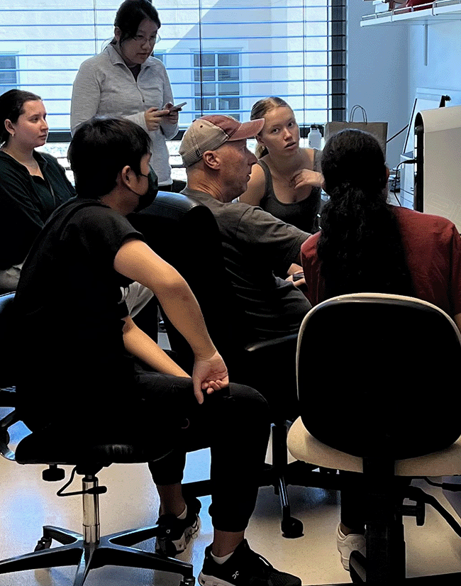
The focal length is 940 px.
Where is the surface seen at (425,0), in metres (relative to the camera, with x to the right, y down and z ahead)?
(0.73, -1.10, 3.55)

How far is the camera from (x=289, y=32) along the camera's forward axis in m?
5.13

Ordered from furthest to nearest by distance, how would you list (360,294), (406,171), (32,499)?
(406,171) → (32,499) → (360,294)

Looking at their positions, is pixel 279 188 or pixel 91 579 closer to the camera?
pixel 91 579

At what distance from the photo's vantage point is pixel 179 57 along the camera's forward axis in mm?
5116

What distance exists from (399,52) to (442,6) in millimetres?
1902

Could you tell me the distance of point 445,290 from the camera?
2.17m

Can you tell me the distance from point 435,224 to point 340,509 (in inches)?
45.9

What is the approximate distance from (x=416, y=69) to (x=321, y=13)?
2.23ft

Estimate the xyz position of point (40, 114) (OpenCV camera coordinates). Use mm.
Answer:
(-724, -678, 3567)

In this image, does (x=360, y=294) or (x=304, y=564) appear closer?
(x=360, y=294)

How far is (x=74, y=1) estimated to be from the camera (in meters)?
5.03

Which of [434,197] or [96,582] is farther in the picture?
[434,197]

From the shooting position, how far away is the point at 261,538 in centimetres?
274

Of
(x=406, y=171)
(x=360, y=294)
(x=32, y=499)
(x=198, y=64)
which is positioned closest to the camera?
(x=360, y=294)

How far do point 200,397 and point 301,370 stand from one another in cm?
33

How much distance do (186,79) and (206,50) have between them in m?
0.19

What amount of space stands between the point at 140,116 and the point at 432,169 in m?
1.21

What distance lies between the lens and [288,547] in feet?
8.80

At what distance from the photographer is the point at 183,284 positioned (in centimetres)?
214

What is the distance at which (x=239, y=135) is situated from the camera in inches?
106

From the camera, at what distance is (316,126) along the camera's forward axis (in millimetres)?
4900

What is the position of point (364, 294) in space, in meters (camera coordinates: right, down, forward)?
(0.27, 0.00, 1.87)
